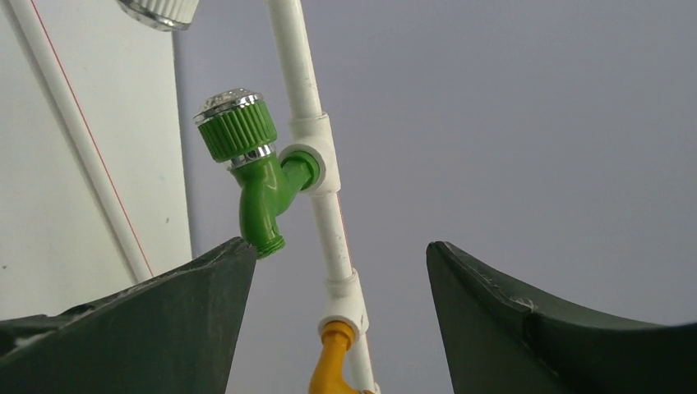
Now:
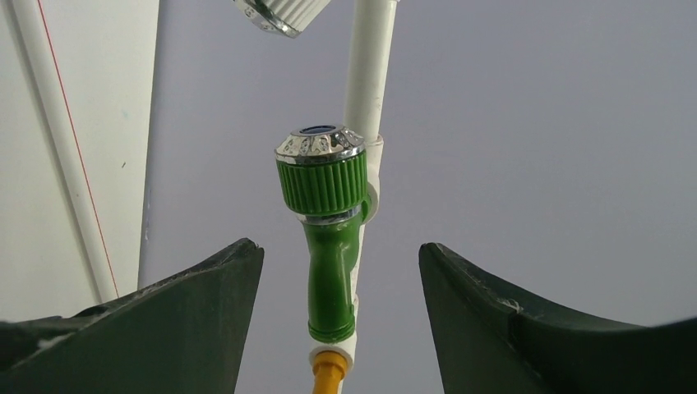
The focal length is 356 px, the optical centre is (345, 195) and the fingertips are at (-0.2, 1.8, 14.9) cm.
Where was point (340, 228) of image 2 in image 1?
[258, 166]
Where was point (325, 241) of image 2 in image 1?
[250, 179]
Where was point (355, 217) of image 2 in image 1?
[275, 162]
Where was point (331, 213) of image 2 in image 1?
[241, 153]
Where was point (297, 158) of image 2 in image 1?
[204, 114]
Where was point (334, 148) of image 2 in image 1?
[229, 98]
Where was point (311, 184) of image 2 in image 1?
[216, 131]
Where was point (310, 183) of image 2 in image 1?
[215, 131]
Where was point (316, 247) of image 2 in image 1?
[240, 185]
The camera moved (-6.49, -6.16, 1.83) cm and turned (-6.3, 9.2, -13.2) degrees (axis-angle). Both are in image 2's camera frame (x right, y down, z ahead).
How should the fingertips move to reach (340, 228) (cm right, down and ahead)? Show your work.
Match in image 1: (258, 166)
Lens distortion: small
Corrected for the turn = (258, 166) rotated by (6.3, -9.2, 13.2) degrees = (207, 96)
Parallax in x = 207 - 340 = -133 px
Pixels from centre = 207 - 345 = -138 px
Depth = (focal length * move right - pixels from centre * move ahead) / parallax = (356 * (-6.49) - (-138) * 1.83) / (-133) = (-2310.44 - (-252.54)) / (-133) = -2057.9 / (-133) = 15.5 cm
Right of the camera = (x - centre x) * depth / focal length = (340 - 345) * 15.5 / 356 = -0.2 cm
Down from the camera = (y - centre y) * depth / focal length = (228 - 195) * 15.5 / 356 = 1.4 cm
From the fingertips = (right, down, depth) - fingertips = (-0.2, 1.4, 15.5) - (-0.2, 1.8, 14.9) = (0.0, -0.4, 0.6) cm
Is that point where the fingertips would close? maybe
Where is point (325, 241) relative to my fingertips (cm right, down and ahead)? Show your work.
Match in image 1: (250, 179)
Lens distortion: small
Corrected for the turn = (250, 179) rotated by (6.3, -9.2, 13.2) degrees = (195, 108)
Parallax in y = 108 - 241 = -133 px
Pixels from centre = 108 - 195 = -87 px
Depth = (focal length * move down - pixels from centre * move ahead) / parallax = (356 * (-6.16) - (-87) * 1.83) / (-133) = (-2192.96 - (-159.21)) / (-133) = -2033.75 / (-133) = 15.3 cm
Right of the camera = (x - centre x) * depth / focal length = (325 - 345) * 15.3 / 356 = -0.9 cm
Down from the camera = (y - centre y) * depth / focal length = (241 - 195) * 15.3 / 356 = 2.0 cm
From the fingertips = (right, down, depth) - fingertips = (-0.9, 2.0, 15.3) - (-0.2, 1.8, 14.9) = (-0.7, 0.2, 0.4) cm
Is that point where the fingertips would close? yes
